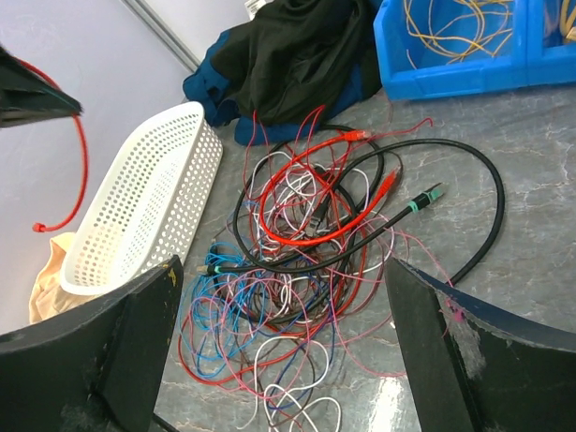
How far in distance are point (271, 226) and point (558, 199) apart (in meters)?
0.321

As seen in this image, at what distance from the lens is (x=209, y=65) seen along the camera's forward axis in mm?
629

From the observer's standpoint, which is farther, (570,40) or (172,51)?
(172,51)

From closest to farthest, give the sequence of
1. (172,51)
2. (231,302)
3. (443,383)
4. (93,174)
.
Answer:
(443,383) < (231,302) < (93,174) < (172,51)

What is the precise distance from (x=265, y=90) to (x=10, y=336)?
1.454 ft

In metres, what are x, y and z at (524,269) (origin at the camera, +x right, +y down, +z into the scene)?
(0.205, 0.046, 0.313)

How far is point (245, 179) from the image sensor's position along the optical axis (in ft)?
1.952

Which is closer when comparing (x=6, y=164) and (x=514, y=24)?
(x=514, y=24)

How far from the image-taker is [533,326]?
80mm

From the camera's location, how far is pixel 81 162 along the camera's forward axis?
2.632 ft

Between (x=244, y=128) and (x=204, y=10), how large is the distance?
403 mm

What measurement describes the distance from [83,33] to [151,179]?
360mm

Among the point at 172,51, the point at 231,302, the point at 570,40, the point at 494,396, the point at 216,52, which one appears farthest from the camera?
the point at 172,51

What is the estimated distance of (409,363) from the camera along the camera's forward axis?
0.396 ft

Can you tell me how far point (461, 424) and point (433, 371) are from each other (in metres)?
0.017

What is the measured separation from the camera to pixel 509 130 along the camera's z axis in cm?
38.3

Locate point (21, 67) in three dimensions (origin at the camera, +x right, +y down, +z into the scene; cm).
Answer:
(-28.8, -16.0, 39.1)

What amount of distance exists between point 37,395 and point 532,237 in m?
0.368

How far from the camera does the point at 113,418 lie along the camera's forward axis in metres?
0.090

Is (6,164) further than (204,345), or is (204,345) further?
(6,164)

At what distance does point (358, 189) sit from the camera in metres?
0.456

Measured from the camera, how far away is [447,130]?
0.427 meters

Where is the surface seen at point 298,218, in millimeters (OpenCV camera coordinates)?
(13, 4, 481)
